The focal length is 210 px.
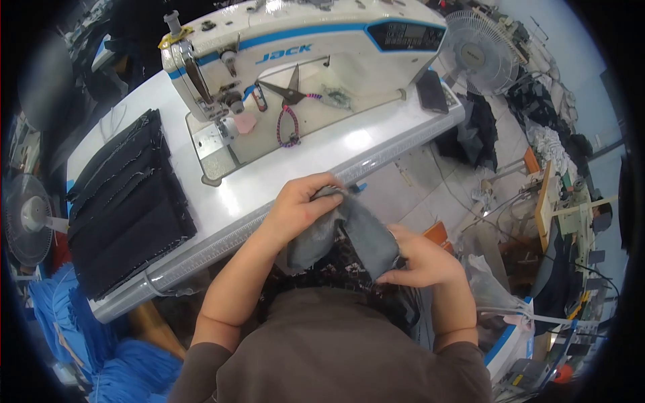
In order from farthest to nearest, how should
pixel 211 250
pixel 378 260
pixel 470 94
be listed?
pixel 470 94 > pixel 211 250 > pixel 378 260

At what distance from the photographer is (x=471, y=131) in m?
0.86

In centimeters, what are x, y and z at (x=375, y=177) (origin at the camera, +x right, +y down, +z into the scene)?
(33.2, -14.6, 118.5)

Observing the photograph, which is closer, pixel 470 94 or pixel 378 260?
pixel 378 260

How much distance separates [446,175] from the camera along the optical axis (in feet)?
3.84

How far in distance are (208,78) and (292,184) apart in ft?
0.56

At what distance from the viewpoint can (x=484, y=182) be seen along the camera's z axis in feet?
3.93

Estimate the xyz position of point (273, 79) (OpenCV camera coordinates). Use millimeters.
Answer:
(-99, -264, 382)

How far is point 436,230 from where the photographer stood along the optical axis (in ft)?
2.18

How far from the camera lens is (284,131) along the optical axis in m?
0.36

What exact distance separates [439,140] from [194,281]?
1.55 m

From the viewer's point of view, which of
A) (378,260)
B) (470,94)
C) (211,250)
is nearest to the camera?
(378,260)

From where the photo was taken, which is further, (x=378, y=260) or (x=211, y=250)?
(x=211, y=250)

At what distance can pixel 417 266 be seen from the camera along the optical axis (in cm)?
23.3

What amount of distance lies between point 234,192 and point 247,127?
126 mm

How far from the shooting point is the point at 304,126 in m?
0.37

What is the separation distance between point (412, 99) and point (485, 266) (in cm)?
73.0

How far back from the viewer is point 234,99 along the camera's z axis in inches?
9.30

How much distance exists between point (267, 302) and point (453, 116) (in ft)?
2.13

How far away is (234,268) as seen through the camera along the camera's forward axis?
0.27 meters

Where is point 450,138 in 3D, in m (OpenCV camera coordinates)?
(0.990, -0.481, 1.270)

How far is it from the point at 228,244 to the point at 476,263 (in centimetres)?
91.3
